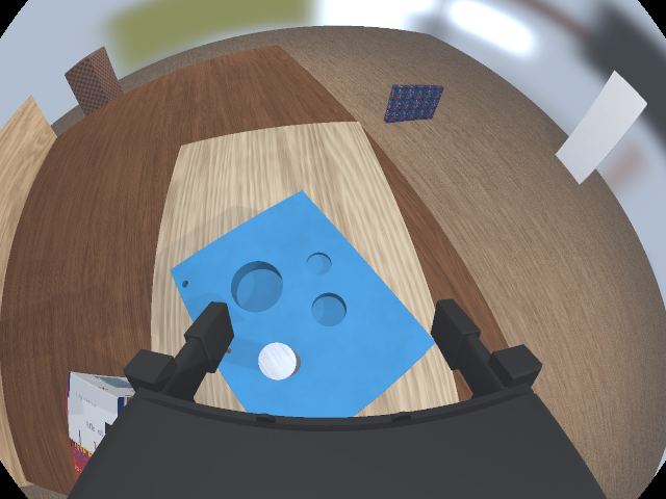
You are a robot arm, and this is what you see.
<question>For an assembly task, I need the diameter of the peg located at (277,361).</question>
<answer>About 2.3 cm</answer>
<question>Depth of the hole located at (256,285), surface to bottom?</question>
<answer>About 1.9 cm</answer>
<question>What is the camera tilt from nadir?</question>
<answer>About 27 degrees</answer>
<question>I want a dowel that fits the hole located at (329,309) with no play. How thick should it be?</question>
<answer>About 3.0 cm</answer>
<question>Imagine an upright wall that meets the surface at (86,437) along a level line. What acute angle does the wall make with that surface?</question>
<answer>About 90 degrees</answer>
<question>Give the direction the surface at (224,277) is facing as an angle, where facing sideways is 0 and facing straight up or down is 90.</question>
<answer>About 90 degrees</answer>
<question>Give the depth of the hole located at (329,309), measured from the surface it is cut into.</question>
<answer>About 1.2 cm</answer>
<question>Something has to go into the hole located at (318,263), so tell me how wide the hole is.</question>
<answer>About 2.3 cm</answer>
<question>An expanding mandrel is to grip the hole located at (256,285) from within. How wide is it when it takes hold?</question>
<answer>About 4.8 cm</answer>
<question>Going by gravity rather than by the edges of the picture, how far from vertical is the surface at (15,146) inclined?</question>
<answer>About 0 degrees</answer>
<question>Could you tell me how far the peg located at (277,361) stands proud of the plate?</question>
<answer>About 5.2 cm</answer>
